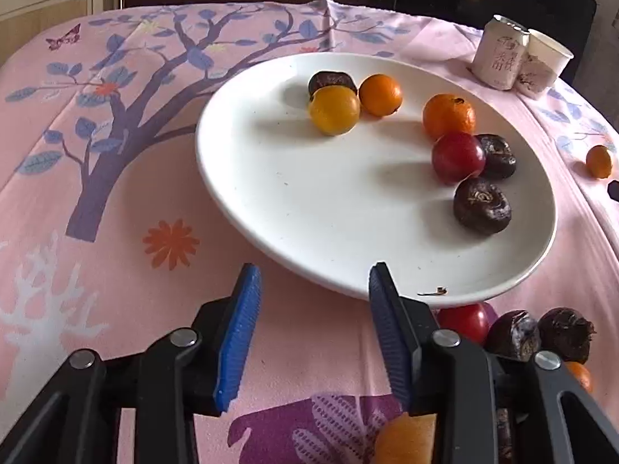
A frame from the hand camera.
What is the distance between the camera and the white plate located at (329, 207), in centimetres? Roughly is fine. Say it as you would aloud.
Twenty-one centimetres
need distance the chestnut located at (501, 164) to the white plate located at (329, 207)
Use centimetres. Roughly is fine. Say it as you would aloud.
Fourteen centimetres
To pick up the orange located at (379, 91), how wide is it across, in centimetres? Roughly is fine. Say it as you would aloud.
Four centimetres
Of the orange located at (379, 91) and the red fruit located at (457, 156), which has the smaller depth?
The red fruit
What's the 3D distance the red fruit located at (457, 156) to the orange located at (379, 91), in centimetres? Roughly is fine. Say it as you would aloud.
Nine centimetres
